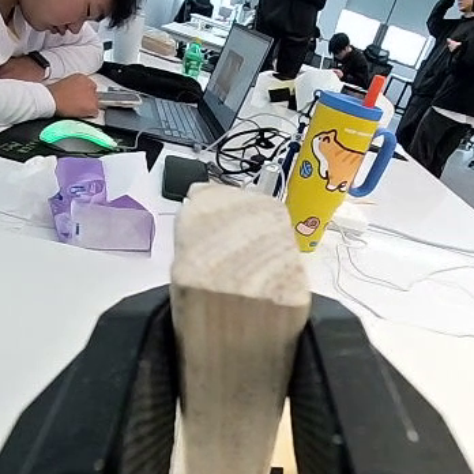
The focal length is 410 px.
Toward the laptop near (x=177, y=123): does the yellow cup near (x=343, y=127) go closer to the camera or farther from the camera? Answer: farther
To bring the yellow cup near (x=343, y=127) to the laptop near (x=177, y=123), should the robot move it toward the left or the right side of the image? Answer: left
